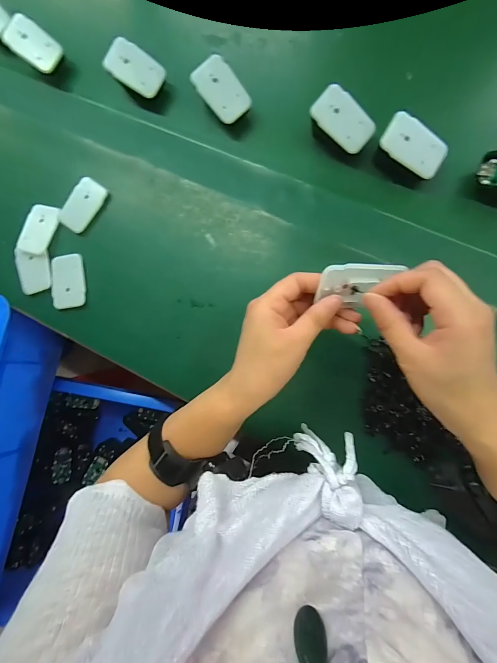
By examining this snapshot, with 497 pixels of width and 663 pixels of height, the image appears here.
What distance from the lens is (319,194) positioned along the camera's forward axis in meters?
0.364

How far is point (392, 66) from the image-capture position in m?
0.839

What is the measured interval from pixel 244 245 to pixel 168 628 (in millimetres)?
338

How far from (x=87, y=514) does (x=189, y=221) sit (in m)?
0.321

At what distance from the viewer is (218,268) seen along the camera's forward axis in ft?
1.254

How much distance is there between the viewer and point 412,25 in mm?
769

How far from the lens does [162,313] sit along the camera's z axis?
0.391m

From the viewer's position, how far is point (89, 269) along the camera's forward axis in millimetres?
403

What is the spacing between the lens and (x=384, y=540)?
19.7 centimetres

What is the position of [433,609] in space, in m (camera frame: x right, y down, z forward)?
(0.101, 0.152, 0.171)

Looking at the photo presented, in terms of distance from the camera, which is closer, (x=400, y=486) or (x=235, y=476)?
(x=235, y=476)

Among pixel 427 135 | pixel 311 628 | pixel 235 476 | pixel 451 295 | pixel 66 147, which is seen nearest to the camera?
pixel 311 628

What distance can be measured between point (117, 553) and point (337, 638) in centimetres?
15.2

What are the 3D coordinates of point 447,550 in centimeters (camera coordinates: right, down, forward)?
(12.9, 14.2, 20.3)

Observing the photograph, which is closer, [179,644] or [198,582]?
[179,644]

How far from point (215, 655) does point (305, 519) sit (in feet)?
0.275

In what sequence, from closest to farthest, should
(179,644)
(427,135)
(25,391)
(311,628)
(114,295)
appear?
(179,644) < (311,628) < (427,135) < (114,295) < (25,391)

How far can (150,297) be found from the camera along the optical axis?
0.394 metres

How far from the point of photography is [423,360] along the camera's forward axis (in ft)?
0.705

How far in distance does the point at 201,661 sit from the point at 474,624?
137mm

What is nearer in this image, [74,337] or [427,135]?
[427,135]

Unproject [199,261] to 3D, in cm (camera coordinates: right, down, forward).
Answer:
(-6.0, -8.6, 38.4)

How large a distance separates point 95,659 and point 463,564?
215 mm
